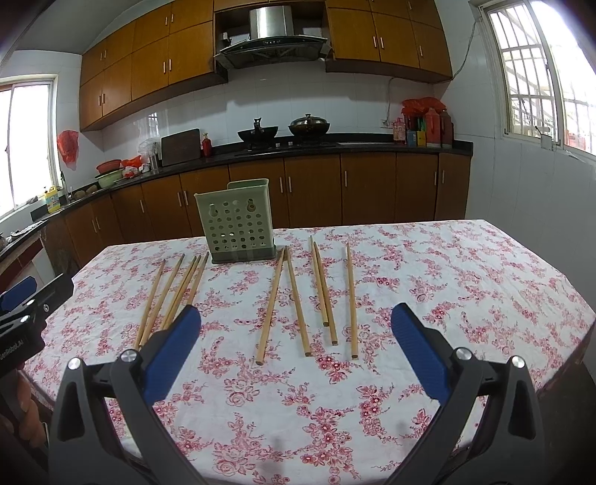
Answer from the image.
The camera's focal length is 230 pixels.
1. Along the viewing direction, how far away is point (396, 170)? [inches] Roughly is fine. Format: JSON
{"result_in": 57}
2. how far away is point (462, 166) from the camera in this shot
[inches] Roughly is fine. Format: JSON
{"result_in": 56}
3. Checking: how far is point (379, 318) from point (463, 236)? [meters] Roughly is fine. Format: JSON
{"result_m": 0.38}
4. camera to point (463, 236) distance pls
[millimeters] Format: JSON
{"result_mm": 460}
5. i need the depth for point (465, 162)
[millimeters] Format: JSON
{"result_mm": 1413}
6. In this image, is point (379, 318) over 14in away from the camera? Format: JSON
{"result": false}
